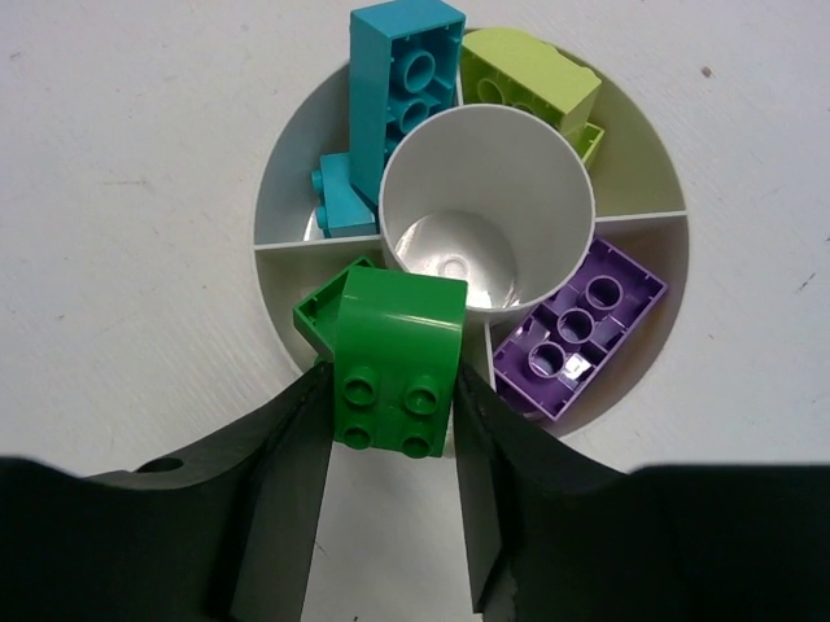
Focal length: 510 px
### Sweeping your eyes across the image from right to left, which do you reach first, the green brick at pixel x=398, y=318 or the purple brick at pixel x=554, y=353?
The purple brick.

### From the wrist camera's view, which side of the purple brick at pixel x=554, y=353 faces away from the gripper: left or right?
Right.

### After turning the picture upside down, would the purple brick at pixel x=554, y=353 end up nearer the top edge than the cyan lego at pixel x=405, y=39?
Yes.

